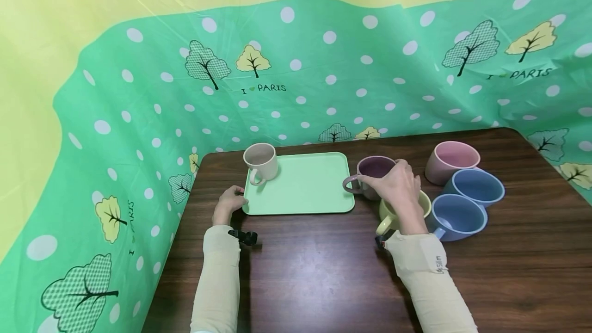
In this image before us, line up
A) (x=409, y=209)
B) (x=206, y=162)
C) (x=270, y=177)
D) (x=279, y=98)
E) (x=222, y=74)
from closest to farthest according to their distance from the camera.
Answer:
(x=409, y=209), (x=222, y=74), (x=279, y=98), (x=270, y=177), (x=206, y=162)

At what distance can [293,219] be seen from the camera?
1.869ft

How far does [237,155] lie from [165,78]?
32.4 centimetres

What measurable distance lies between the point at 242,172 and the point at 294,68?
0.37 metres

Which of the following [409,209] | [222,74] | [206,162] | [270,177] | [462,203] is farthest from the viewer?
[206,162]

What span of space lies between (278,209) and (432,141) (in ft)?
1.73

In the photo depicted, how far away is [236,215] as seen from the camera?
0.60 meters

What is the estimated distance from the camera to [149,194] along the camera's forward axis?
1.534 feet

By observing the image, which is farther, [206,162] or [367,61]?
[206,162]

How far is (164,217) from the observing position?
0.52 meters

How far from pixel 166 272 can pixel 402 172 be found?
60.1 cm

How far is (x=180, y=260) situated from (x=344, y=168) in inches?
20.09

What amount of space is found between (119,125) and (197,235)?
332 millimetres

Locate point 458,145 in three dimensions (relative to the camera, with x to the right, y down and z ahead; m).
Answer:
(0.398, -0.056, 0.503)

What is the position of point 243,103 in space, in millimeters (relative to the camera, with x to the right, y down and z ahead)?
(-120, -191, 580)

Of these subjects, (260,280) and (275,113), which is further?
(275,113)

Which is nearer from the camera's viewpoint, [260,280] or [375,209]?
[260,280]

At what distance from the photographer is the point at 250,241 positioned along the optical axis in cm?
47.8

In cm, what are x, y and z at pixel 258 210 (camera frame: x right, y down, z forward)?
(-8.2, 13.2, 59.3)

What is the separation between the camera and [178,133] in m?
0.62

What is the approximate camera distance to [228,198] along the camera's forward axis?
0.53 m

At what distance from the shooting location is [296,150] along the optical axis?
74.7 centimetres

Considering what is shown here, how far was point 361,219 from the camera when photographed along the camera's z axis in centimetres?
54.2
